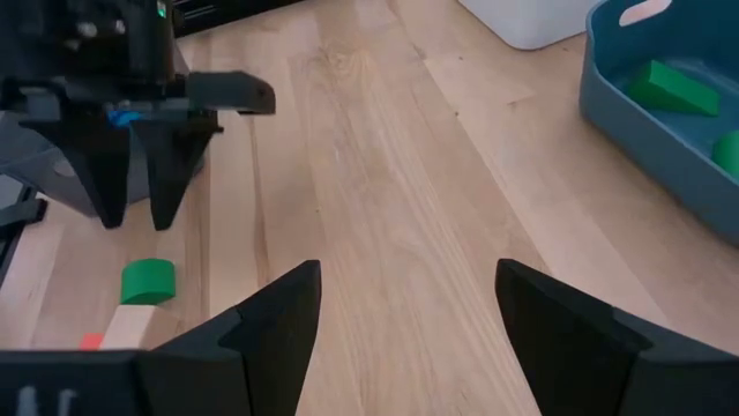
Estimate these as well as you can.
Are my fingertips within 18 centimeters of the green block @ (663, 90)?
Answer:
no
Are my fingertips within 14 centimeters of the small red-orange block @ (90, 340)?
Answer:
no
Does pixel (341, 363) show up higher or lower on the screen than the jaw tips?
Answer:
lower
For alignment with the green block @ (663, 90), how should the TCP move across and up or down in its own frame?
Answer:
right by 21.5 centimeters / up by 4.1 centimeters
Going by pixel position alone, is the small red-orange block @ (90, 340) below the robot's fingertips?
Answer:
yes
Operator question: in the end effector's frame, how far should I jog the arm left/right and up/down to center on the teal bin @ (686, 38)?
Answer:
right by 24.7 centimeters / up by 8.0 centimeters
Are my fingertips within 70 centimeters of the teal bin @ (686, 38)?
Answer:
yes
